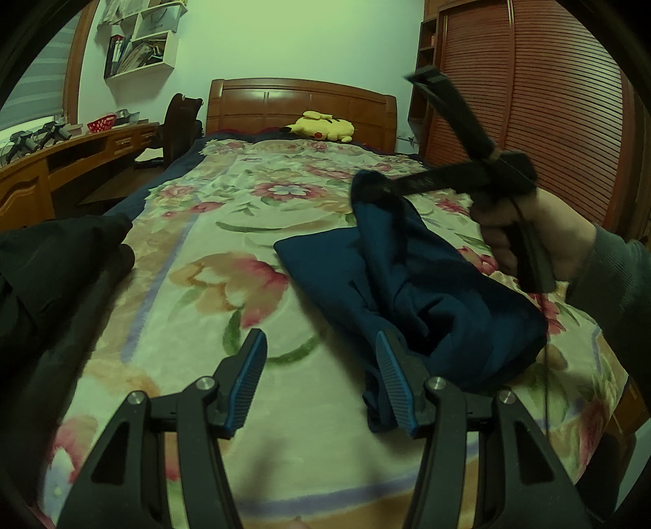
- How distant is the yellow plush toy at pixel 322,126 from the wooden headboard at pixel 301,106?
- 305 millimetres.
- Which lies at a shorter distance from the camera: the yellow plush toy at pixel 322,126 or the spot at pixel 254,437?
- The spot at pixel 254,437.
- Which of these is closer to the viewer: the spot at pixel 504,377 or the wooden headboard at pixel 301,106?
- The spot at pixel 504,377.
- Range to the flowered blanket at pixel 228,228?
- 426 millimetres.
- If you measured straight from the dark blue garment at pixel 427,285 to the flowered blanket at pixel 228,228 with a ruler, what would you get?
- 358 millimetres.
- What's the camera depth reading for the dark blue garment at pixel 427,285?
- 196 millimetres.
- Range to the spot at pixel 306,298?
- 297 millimetres.
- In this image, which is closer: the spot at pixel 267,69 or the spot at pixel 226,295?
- The spot at pixel 226,295.
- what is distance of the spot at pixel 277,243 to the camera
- 370 millimetres.
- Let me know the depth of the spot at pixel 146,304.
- 243 millimetres.
